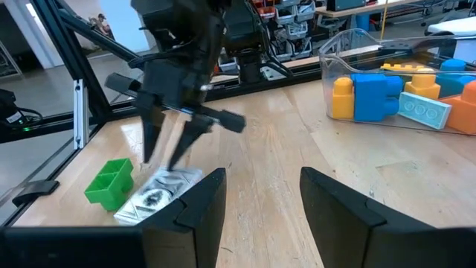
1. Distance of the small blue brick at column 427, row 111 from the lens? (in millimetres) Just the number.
314
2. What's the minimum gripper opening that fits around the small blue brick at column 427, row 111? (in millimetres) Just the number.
34
